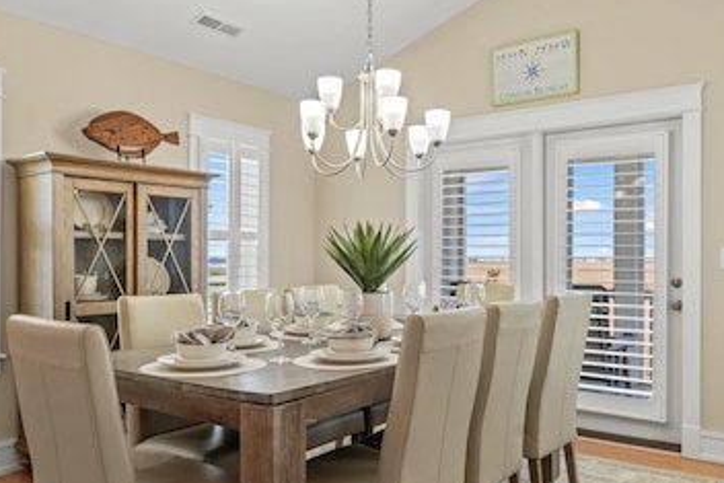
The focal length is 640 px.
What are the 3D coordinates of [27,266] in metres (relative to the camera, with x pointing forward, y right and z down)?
(3.38, -1.73, 0.13)

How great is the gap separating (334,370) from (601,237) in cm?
268

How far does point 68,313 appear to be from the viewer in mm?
3276

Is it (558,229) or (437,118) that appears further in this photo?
(558,229)

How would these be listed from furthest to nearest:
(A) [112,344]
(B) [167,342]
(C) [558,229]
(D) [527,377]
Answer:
(C) [558,229], (A) [112,344], (B) [167,342], (D) [527,377]

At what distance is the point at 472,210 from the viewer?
460 cm

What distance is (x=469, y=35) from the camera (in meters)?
4.55

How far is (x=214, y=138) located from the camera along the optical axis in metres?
4.54

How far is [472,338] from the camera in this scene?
188 cm

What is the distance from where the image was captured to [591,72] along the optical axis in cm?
400

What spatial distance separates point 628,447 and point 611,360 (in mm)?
529

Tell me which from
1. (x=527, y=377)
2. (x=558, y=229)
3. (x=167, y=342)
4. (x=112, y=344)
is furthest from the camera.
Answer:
(x=558, y=229)

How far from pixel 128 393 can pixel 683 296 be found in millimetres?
3082

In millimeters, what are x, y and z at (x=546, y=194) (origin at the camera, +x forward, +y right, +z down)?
(4271, 1240, -314)

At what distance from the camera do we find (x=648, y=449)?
147 inches

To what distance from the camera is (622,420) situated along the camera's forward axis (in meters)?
3.96

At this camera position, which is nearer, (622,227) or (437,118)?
(437,118)

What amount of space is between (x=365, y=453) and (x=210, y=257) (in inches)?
102

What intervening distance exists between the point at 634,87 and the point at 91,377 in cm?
348

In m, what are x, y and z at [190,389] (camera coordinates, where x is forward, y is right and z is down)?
(1.76, -0.47, 0.41)

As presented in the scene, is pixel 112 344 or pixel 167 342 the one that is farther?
pixel 112 344

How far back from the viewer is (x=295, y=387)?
65.7 inches

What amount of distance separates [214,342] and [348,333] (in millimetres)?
424
